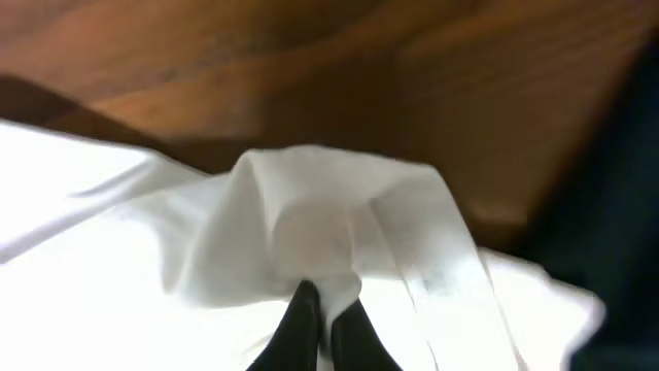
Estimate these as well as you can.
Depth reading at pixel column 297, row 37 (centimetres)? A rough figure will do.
10 cm.
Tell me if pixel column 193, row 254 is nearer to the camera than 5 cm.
nope
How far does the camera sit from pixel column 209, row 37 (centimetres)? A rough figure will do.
Maybe 10 cm.
